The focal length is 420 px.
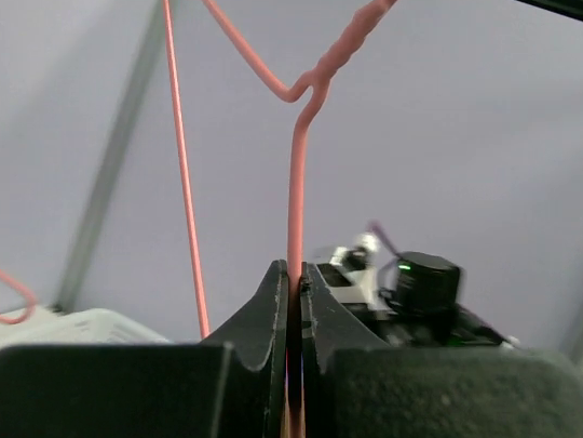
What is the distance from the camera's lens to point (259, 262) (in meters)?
0.907

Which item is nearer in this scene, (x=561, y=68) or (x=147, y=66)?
(x=561, y=68)

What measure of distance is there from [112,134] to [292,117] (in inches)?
16.35

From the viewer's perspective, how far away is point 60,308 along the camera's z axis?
1.018 meters

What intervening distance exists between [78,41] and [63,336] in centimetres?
53.0

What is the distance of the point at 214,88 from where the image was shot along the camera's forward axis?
0.919m

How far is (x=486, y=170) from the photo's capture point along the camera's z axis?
75.0cm

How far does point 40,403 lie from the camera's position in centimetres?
3.2

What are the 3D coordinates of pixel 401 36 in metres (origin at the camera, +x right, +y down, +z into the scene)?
(0.206, -0.342, 0.780)

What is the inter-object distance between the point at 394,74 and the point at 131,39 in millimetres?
555

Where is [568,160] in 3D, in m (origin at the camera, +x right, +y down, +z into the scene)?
(0.485, -0.102, 0.716)

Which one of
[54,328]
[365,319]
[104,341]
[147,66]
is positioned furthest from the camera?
[147,66]

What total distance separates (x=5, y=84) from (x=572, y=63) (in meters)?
0.952

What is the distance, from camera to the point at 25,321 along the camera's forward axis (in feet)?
2.886

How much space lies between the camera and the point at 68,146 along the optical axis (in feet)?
2.816

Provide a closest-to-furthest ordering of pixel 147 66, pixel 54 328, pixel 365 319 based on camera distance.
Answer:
1. pixel 365 319
2. pixel 54 328
3. pixel 147 66

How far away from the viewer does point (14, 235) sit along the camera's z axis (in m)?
0.823

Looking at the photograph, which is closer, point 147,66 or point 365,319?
point 365,319

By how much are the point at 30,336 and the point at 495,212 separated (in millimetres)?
808

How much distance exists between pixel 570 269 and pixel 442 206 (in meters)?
0.247

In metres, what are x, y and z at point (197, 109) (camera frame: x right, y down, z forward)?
(-0.207, -0.240, 0.932)

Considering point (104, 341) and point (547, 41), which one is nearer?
point (547, 41)

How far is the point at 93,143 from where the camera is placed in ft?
3.013
